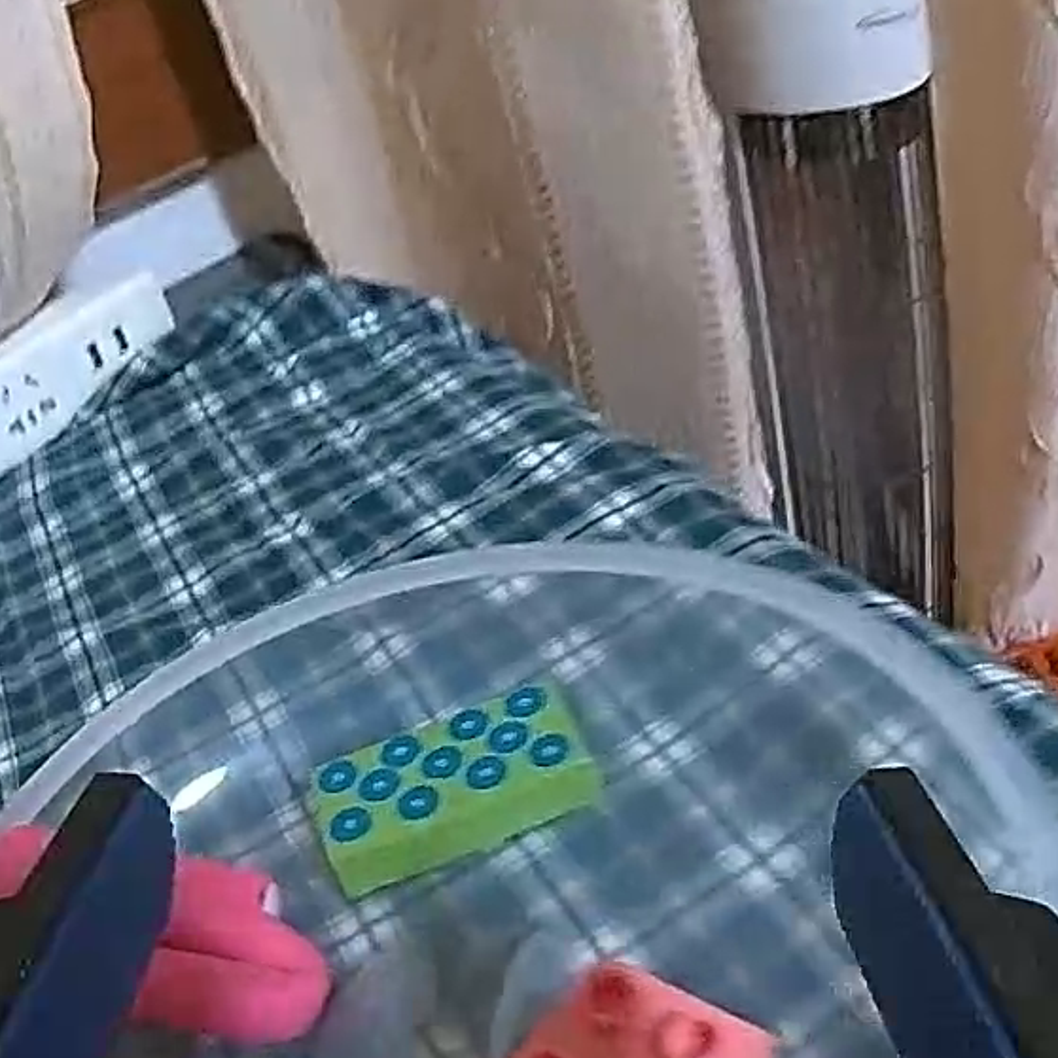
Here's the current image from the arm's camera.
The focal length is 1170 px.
measured distance the white power strip at (14, 400) to the green plate brick at (413, 801): 30.6 cm
physical length of the green plate brick at (413, 801): 6.1 cm
the white power strip at (14, 400) vs the green plate brick at (413, 801) farther: The white power strip
